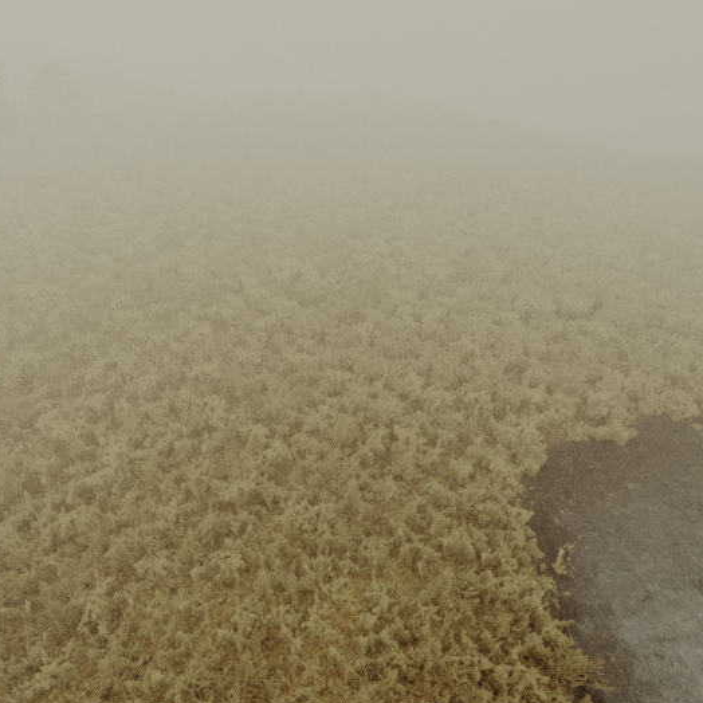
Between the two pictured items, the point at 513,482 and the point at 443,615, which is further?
the point at 513,482

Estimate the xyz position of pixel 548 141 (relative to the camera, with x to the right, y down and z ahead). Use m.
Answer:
(11.90, -12.84, 25.94)

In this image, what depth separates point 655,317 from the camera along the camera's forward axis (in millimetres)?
11546

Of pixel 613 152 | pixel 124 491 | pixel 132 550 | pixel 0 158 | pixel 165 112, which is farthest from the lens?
pixel 165 112

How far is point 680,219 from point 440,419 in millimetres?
15302

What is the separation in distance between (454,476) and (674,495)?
3802mm

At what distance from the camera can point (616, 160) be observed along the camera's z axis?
75.7 ft

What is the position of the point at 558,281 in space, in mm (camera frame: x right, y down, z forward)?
(5890, -2060, 12510)

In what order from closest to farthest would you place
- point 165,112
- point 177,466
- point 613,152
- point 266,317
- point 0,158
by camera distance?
point 177,466 < point 266,317 < point 0,158 < point 613,152 < point 165,112

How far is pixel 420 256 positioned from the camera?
512 inches

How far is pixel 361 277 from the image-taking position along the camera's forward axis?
11.9m

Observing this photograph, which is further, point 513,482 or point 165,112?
point 165,112

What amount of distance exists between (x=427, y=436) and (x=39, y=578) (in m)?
6.38

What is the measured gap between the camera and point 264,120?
84.2 ft

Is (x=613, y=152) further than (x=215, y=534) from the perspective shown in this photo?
Yes

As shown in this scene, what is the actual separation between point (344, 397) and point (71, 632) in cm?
523

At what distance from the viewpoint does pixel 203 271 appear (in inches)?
465

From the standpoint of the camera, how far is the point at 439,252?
45.7ft

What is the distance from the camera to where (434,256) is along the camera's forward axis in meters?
13.1

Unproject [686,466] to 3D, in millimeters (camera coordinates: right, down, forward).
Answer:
(6145, 2071, 8472)
